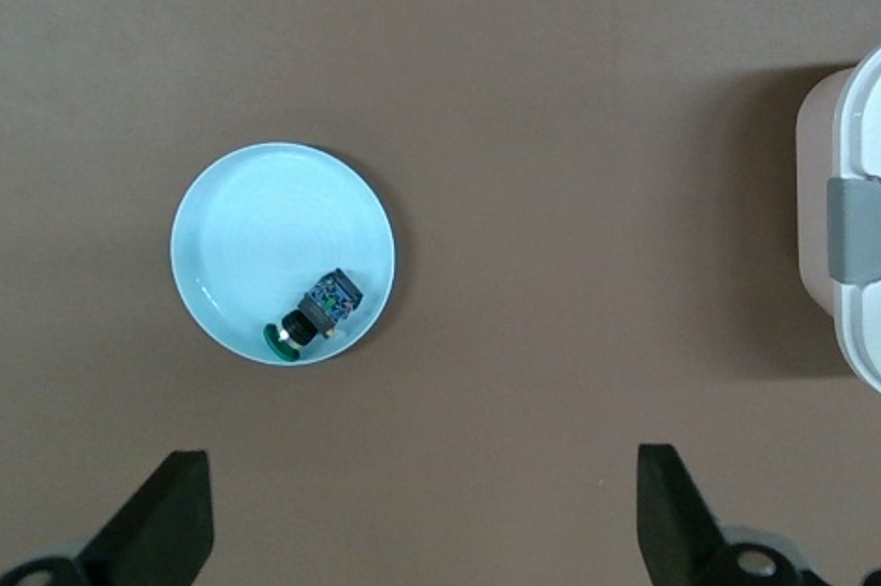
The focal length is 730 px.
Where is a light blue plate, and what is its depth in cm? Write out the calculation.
Position in the image: (275, 217)
Opposite edges: (172, 254), (394, 254)
Apparent size = 394 - 172 = 222 px
Actual size ≈ 18.5 cm
Distance = focal length · actual size / apparent size = 730 · 18.5 / 222 = 60.8 cm
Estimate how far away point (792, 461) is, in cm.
60.9
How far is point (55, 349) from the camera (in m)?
0.63
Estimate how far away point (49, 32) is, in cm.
59.4
